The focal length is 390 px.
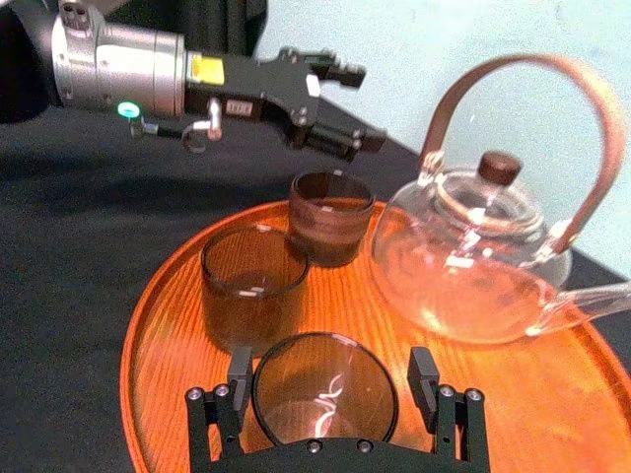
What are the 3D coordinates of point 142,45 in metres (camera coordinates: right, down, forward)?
(-0.115, -0.129, 0.252)

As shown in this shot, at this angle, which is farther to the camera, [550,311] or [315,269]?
[315,269]

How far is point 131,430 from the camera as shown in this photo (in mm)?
187

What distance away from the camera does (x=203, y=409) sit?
146 mm

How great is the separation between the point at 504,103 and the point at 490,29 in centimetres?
9.0

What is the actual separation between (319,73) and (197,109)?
4.51 inches

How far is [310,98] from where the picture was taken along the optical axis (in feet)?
0.955

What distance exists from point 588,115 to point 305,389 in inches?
15.55

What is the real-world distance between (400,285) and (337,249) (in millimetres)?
65

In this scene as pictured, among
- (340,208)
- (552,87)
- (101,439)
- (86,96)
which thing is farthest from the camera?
(552,87)

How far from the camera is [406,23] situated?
0.558m

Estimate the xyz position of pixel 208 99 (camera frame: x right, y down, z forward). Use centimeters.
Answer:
(-7.8, -10.2, 27.4)

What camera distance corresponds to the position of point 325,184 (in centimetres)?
35.5

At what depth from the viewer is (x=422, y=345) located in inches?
10.93

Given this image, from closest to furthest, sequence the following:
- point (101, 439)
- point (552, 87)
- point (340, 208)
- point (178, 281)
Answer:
point (101, 439), point (178, 281), point (340, 208), point (552, 87)

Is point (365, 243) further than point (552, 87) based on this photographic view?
No

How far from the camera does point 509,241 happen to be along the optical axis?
0.251 m

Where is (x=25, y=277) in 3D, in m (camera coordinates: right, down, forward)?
(-0.216, 0.026, 0.284)

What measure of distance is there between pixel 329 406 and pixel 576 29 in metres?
0.432

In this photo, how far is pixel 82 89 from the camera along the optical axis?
248mm

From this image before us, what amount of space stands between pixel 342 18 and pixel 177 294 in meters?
0.595

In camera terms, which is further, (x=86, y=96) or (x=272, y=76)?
(x=272, y=76)

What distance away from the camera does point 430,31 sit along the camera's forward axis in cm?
52.8
